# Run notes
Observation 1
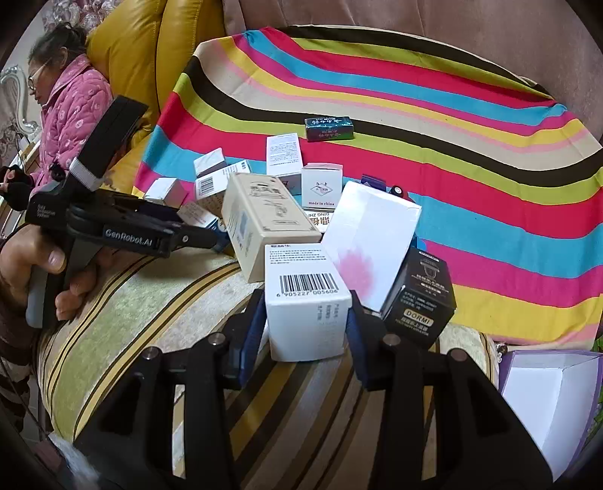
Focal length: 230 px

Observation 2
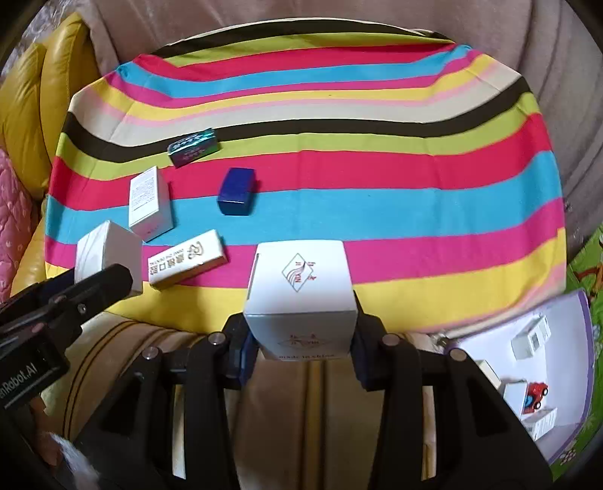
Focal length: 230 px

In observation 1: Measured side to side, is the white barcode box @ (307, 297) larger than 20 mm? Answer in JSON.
{"estimate": true}
